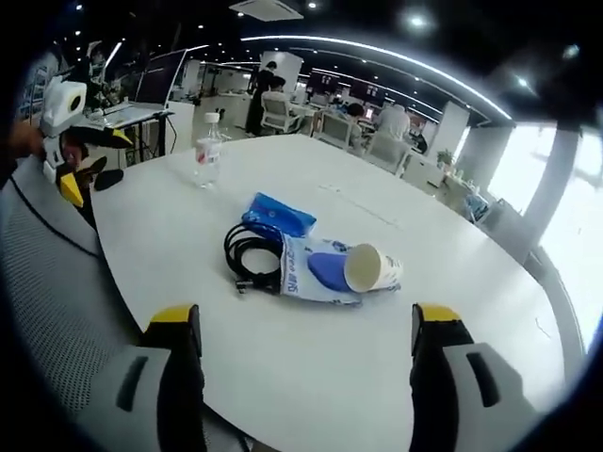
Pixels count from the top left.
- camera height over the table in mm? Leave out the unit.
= 242
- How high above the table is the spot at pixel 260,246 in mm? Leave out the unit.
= 0
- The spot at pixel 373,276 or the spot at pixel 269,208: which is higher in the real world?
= spot at pixel 373,276
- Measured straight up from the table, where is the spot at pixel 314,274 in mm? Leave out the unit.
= 15
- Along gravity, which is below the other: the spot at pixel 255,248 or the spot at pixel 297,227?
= spot at pixel 255,248
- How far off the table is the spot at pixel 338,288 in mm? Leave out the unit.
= 15
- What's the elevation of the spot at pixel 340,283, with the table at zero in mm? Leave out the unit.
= 19
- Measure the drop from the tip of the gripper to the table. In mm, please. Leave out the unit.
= 129
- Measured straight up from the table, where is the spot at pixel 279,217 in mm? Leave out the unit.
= 19
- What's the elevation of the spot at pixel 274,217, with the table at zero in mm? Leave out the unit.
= 17
